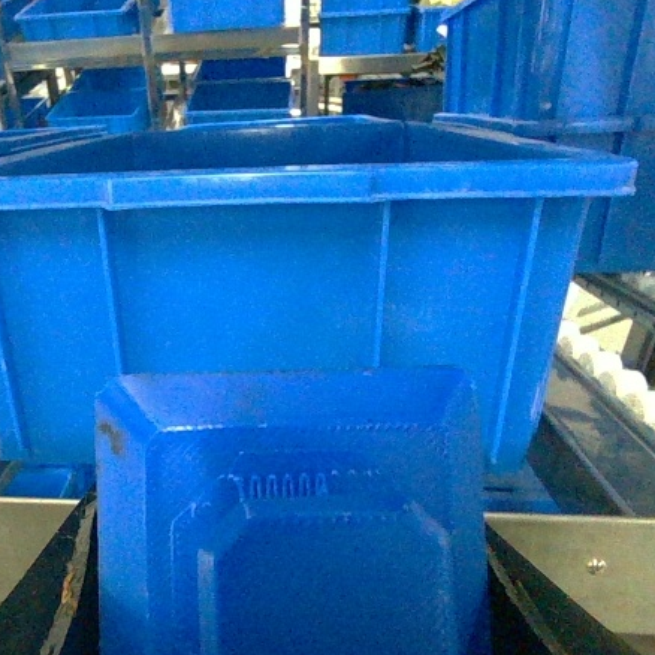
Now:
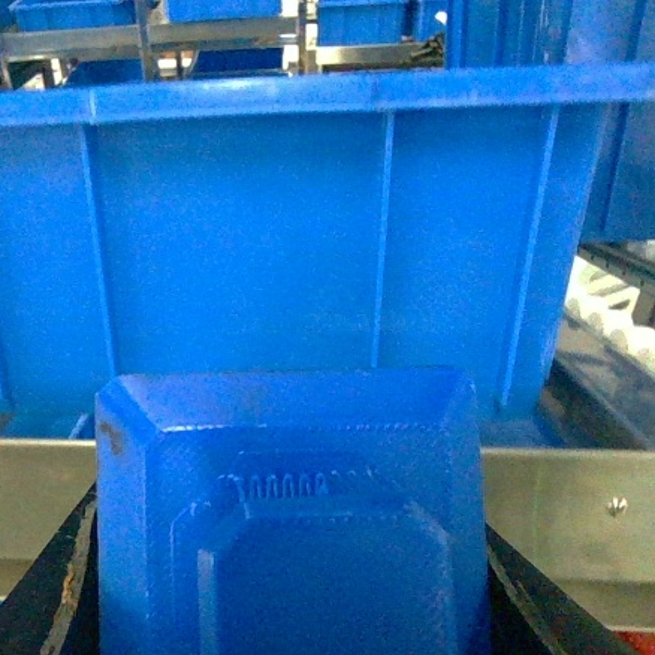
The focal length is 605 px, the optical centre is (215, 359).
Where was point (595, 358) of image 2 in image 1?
[581, 413]
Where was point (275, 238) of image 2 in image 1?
[280, 309]
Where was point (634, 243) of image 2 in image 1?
[628, 273]
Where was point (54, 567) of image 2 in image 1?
on the gripper
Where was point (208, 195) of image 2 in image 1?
[217, 270]
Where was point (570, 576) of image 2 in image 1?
hidden
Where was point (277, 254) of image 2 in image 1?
[281, 324]
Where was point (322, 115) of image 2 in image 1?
[323, 201]
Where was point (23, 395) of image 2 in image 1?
[41, 445]
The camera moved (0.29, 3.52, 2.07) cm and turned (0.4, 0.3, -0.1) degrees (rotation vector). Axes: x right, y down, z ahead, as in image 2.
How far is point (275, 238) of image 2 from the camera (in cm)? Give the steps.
Match in image 1: (280, 309)
Lens distortion: small
Corrected for the turn = (280, 309) rotated by (-0.4, -0.3, 0.1) degrees = (277, 313)
Parallax in y = 313 - 238 = 75 px
Pixels from centre = 313 - 359 = -46 px
Depth = (focal length * move down - pixels from centre * move ahead) / parallax = (605 * 3.52 - (-46) * 2.07) / 75 = (2129.6 - (-95.22)) / 75 = 2224.82 / 75 = 29.7 cm
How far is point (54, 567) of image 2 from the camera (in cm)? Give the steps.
Match in image 1: it moves with the camera, so can't triangulate
Depth: about 7.1 cm
